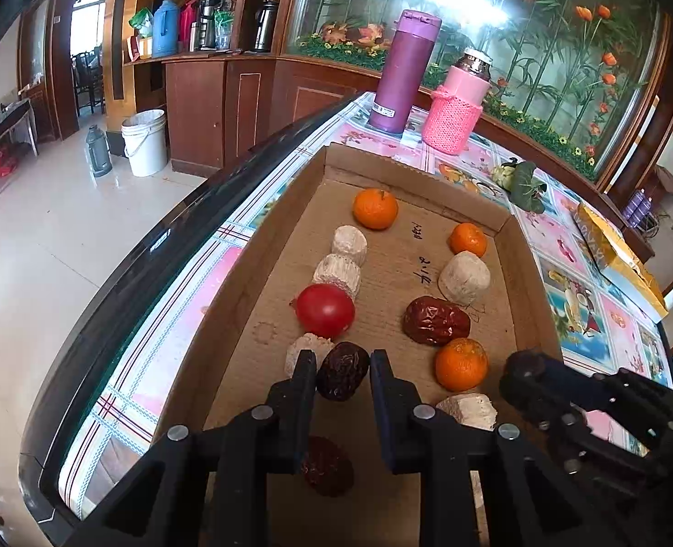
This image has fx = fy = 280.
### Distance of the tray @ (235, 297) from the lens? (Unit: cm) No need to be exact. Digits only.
14

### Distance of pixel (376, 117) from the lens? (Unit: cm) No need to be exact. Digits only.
41

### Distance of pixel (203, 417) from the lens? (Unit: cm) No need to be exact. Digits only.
11

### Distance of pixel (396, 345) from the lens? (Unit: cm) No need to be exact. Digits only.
16

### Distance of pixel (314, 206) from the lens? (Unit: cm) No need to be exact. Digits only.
24

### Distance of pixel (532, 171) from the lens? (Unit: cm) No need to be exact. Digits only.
34

